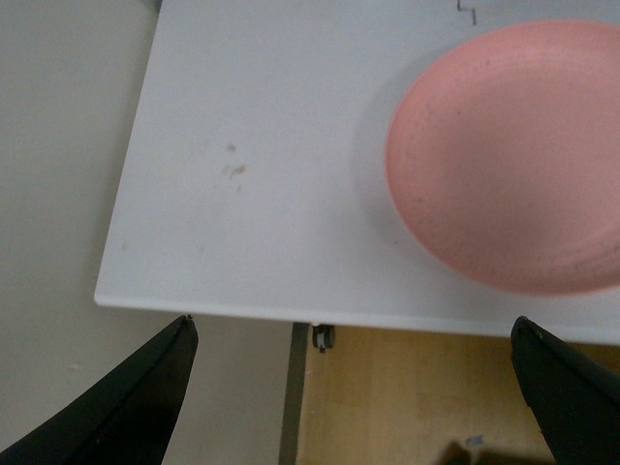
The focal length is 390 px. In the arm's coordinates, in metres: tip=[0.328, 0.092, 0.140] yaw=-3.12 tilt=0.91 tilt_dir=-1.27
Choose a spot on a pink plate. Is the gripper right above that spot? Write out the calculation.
Pink plate: at (513, 154)
Spot straight below the gripper: (435, 371)
Error right in the picture ≈ 0.094 m
Error up in the picture ≈ 0.158 m
Picture right, in the arm's axes = (cos(yaw), sin(yaw)) = (cos(-3.12), sin(-3.12)) = (-1.000, -0.022)
Picture up, in the arm's axes = (-sin(yaw), cos(yaw)) = (0.022, -1.000)
Move = error right × picture right + error up × picture up = 0.094 × (-1.000, -0.022) + 0.158 × (0.022, -1.000) = (-0.091, -0.160) m
Goal = tip + move = (0.328, 0.092) + (-0.091, -0.160) = (0.237, -0.068) m
Length of the move = √((-0.091)² + (-0.160)²) = 0.184 m
Lined up (within 0.02 m)? 0.184 ≥ 0.02, so no
